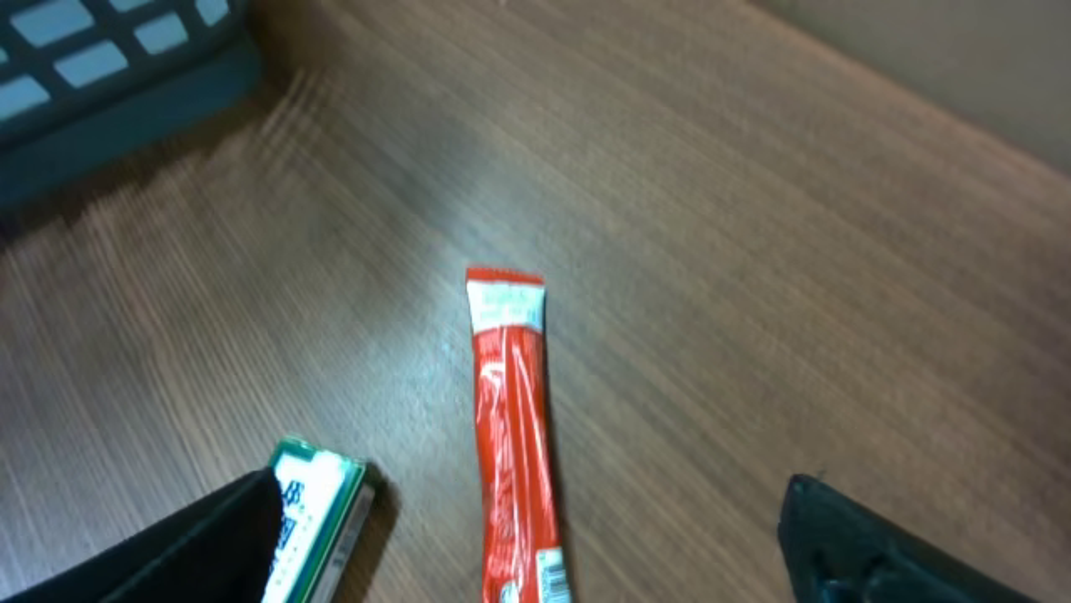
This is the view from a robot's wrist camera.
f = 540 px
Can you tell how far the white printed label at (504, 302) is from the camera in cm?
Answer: Maybe 22.3 cm.
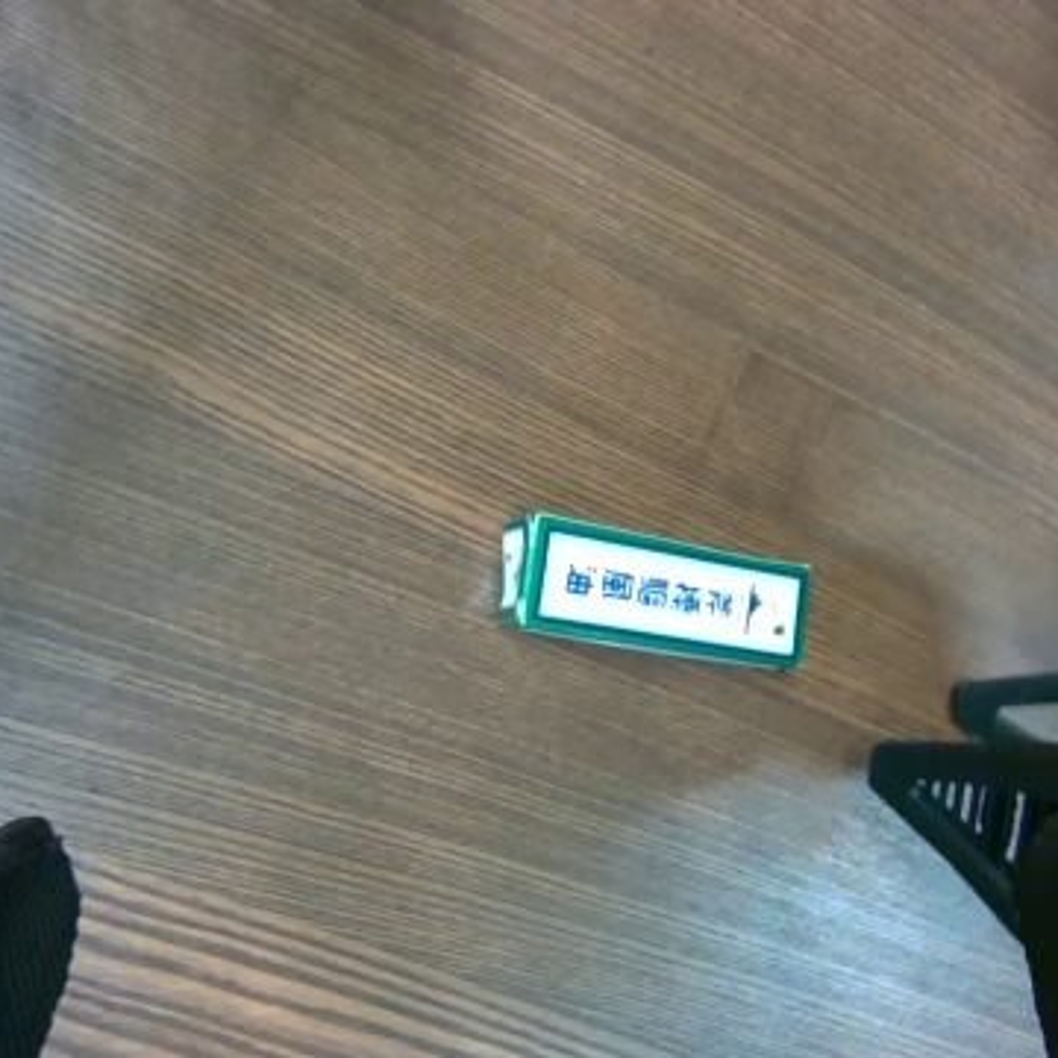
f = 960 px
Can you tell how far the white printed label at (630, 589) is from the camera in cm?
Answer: Maybe 27.6 cm.
